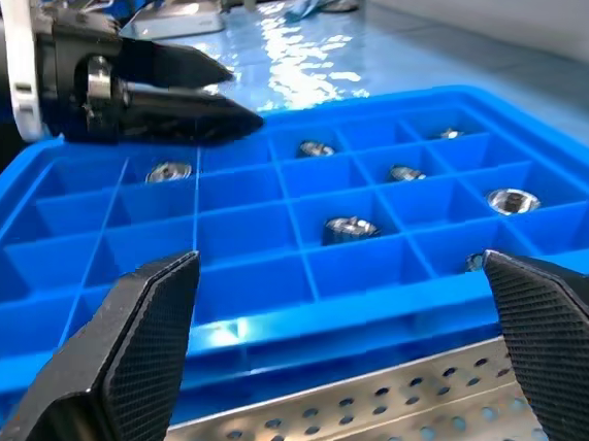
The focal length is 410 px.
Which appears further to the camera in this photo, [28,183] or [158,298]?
[28,183]

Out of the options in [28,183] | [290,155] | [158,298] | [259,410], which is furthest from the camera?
[290,155]

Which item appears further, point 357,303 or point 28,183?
point 28,183

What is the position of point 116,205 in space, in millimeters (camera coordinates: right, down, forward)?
(-117, -10, 266)

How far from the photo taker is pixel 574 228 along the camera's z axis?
0.226 metres

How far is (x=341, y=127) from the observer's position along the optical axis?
1.093 ft

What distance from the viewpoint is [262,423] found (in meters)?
0.155

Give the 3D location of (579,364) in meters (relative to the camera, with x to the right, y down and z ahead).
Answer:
(0.049, 0.025, 0.070)

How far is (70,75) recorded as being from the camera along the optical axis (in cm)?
18.6

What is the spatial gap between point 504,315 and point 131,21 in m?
1.066

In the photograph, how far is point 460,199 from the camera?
256 millimetres

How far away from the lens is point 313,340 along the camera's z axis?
0.162 meters

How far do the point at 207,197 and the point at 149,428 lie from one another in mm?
220

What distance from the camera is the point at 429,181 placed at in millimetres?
259

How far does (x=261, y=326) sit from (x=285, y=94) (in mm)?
456

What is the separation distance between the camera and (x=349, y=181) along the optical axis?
299 mm

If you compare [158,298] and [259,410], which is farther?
[259,410]

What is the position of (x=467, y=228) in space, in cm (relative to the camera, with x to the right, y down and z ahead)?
(9.2, 0.4, 21.7)

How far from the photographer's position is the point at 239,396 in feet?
0.548

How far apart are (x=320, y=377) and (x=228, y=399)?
0.128ft

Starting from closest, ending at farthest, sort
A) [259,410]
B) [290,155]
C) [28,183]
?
[259,410] → [28,183] → [290,155]

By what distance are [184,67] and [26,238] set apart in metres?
0.144

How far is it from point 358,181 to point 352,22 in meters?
0.733
